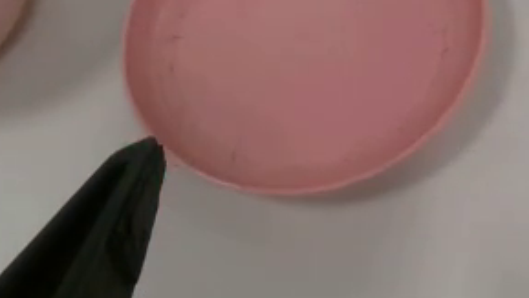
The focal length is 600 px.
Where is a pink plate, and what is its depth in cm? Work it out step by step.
Pixel: (304, 31)
Endpoints: (125, 34), (485, 34)
Size in pixels = 485 - 125 = 360 px
Physical size ≈ 16.9 cm
Distance from the camera = focal length × physical size / size in pixels = 600 × 16.9 / 360 = 28.2 cm
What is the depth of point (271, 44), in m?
0.291
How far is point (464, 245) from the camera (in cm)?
23.9
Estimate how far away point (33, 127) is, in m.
0.295
